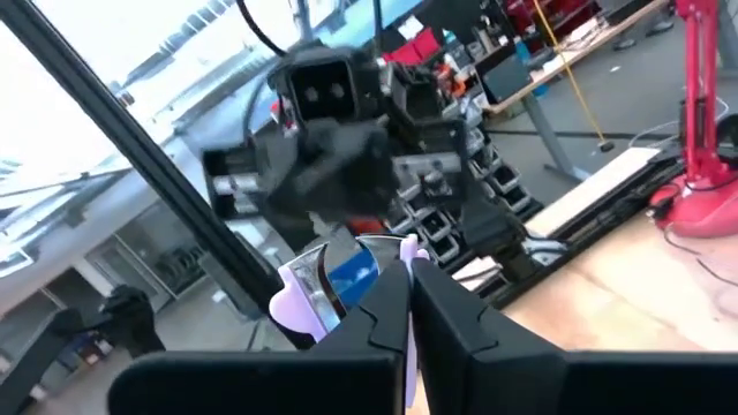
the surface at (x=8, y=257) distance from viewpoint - 4.15m.
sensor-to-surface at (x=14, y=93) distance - 3.20m.
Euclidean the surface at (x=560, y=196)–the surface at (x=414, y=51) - 1.36m.
